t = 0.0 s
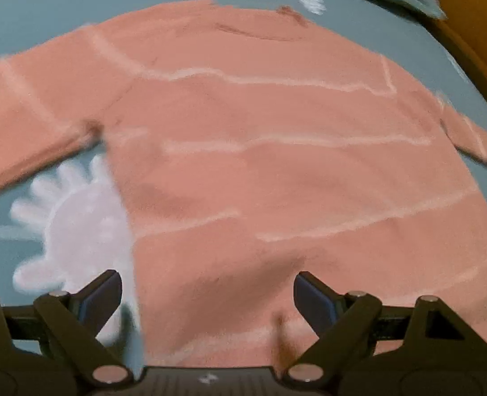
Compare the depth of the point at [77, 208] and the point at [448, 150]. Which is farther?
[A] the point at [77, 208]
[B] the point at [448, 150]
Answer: B
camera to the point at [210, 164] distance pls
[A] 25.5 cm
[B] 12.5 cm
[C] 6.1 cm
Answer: A
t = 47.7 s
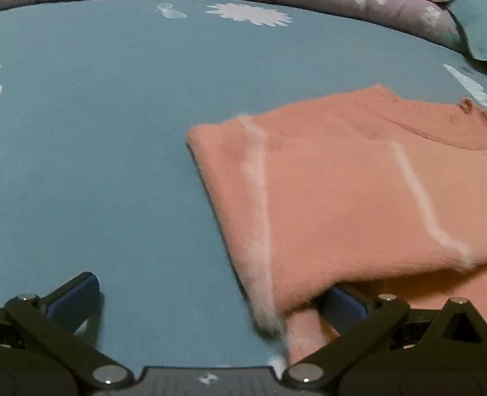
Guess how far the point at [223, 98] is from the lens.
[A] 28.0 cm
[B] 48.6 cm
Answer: A
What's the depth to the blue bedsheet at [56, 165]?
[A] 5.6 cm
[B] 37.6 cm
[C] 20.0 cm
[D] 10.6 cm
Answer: C
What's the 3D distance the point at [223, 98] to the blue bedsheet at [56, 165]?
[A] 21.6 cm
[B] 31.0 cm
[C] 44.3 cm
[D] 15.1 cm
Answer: D
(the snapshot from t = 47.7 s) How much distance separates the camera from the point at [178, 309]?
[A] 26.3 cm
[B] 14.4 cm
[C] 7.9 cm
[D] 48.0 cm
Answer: B
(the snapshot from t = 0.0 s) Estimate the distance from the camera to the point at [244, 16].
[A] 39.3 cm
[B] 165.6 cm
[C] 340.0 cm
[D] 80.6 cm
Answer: A
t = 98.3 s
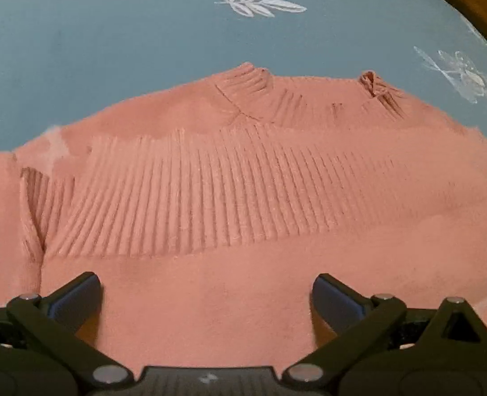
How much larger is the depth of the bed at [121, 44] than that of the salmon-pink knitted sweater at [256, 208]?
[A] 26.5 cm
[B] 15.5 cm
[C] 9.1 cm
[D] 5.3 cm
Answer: C
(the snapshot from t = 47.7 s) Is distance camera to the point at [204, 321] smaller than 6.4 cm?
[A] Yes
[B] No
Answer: B
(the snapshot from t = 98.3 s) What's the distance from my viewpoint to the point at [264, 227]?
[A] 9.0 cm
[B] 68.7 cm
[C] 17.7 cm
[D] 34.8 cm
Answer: C
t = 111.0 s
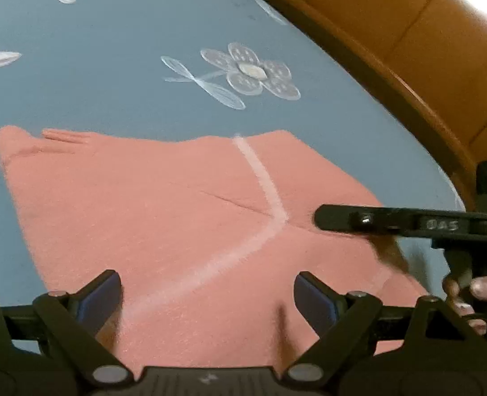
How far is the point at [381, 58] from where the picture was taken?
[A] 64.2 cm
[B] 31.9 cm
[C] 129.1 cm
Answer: A
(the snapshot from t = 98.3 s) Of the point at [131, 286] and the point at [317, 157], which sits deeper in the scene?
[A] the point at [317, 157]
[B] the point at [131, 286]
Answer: A
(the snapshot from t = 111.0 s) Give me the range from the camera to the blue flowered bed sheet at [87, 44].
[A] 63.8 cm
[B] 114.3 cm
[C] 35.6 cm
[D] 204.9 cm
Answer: C
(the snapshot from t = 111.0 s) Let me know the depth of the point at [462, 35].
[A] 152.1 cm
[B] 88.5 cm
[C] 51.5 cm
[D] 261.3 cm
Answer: C
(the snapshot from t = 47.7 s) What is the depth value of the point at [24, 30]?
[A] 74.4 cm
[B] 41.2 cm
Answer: B
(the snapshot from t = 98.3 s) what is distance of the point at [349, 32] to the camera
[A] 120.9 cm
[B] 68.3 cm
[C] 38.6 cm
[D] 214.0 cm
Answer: C
